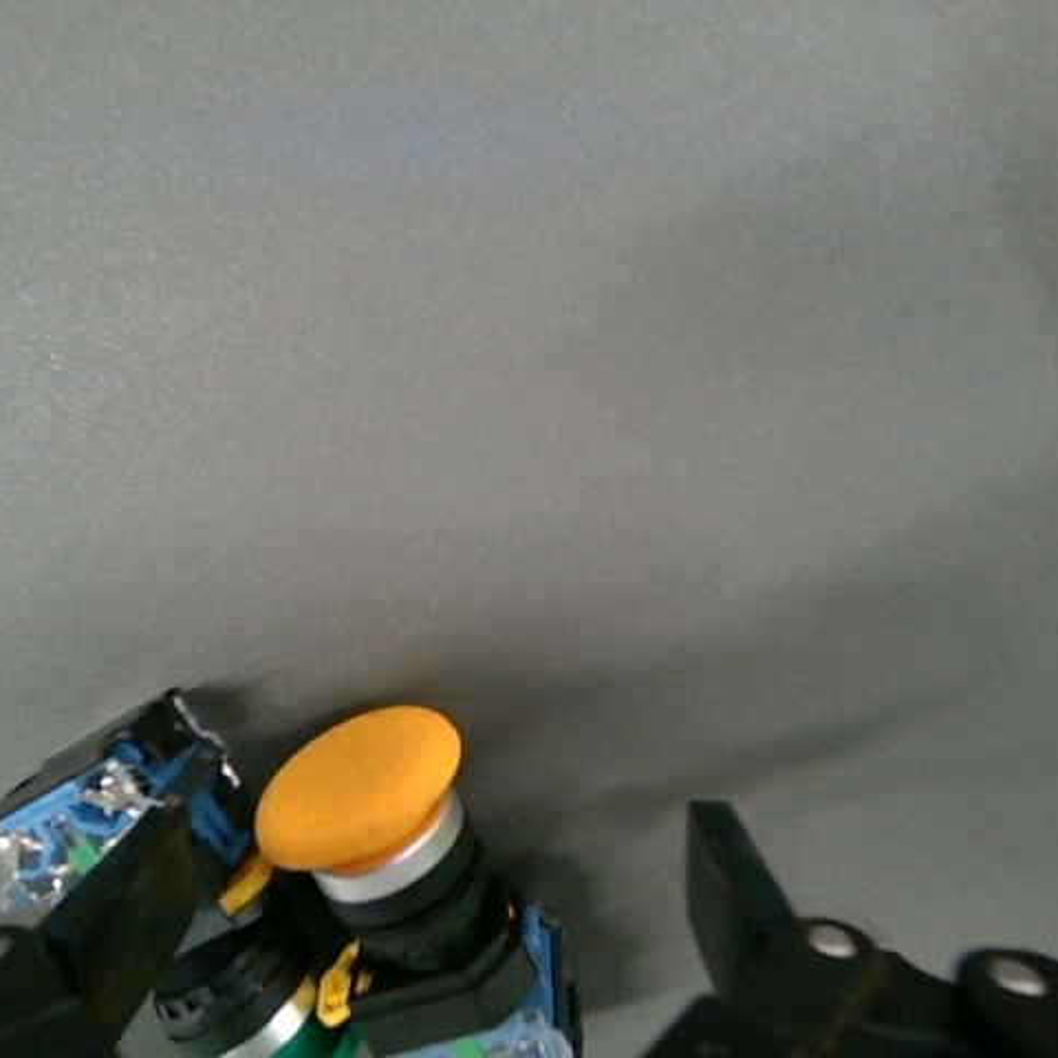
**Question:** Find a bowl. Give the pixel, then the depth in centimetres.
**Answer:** no bowl visible

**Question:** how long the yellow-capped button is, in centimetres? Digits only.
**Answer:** 4.0

